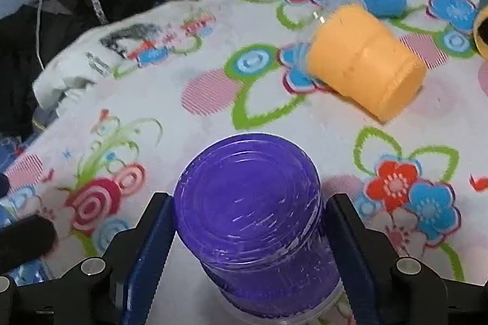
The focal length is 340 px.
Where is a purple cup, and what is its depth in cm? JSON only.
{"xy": [252, 227], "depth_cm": 10.7}
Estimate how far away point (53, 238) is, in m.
0.119
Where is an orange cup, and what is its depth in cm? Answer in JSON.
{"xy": [367, 69], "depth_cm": 21.1}
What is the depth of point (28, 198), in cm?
25.7
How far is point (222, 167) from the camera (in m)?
0.123
